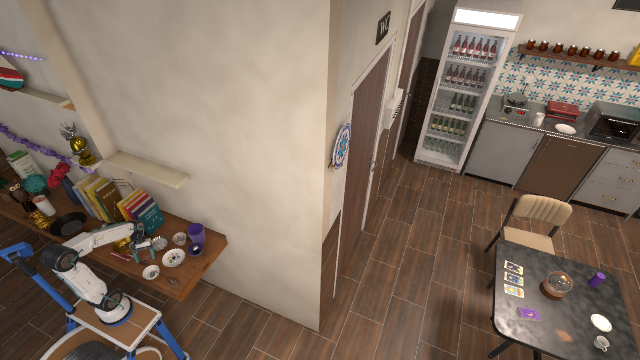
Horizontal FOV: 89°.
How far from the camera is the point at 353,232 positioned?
3055 millimetres

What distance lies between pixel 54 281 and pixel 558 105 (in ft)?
17.869

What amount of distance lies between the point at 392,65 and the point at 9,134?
2889 millimetres

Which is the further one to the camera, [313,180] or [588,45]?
[588,45]

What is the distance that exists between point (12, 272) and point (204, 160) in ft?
8.987

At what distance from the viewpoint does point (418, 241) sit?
3430mm

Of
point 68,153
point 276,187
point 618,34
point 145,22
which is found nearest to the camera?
point 145,22

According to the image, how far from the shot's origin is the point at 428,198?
12.842ft

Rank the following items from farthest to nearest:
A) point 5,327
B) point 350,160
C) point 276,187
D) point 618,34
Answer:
point 618,34, point 5,327, point 350,160, point 276,187

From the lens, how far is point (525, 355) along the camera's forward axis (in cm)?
260.2

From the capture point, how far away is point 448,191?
4013 millimetres

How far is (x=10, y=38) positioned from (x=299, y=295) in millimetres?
2299

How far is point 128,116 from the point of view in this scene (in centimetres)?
190.4

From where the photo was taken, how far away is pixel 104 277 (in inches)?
120.05

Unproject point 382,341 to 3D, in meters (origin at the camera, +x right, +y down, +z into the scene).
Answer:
(0.514, 1.329, 2.663)

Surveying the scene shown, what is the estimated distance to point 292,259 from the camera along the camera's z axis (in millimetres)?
2150

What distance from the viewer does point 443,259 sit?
128.66 inches

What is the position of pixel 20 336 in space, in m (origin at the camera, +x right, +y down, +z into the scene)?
(-2.443, 1.276, 2.640)

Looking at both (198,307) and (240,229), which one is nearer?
(240,229)

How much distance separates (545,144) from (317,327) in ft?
10.147

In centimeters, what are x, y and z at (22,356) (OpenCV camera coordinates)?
(-232.4, 137.9, 252.9)

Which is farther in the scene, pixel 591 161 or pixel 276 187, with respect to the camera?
pixel 591 161

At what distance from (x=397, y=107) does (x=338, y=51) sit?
5.445ft
